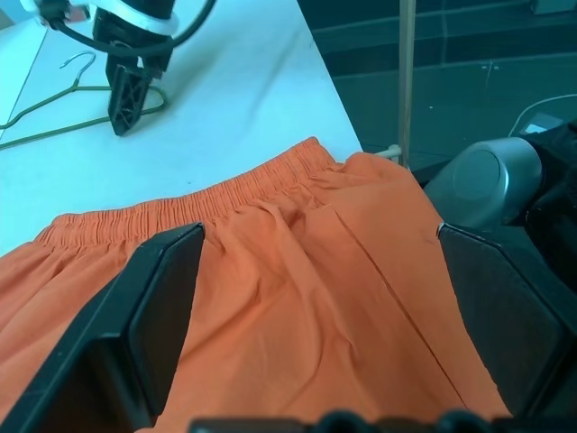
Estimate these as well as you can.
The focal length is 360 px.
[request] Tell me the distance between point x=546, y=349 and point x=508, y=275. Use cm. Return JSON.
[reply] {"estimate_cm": 1.6}
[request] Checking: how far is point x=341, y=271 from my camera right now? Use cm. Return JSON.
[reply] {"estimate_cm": 20.3}
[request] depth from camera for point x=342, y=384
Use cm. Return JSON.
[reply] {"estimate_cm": 17.1}
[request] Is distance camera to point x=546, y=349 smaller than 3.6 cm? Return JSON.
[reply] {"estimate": false}
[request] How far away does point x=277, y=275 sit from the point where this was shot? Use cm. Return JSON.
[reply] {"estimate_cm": 21.2}
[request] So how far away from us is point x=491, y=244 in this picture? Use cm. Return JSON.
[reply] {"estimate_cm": 7.9}
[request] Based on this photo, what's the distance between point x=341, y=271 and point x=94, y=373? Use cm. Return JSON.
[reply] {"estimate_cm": 15.7}
